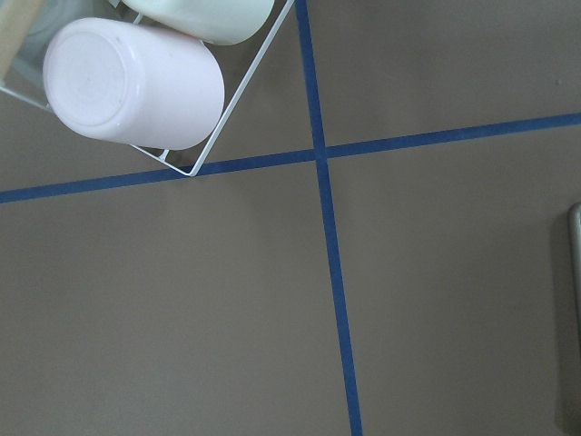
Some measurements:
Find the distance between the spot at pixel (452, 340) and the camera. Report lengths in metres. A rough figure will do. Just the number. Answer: 0.36
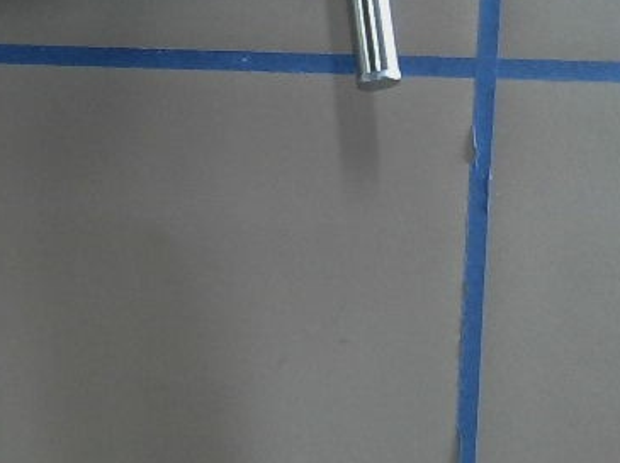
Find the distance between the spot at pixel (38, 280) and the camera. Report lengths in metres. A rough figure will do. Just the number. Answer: 0.39
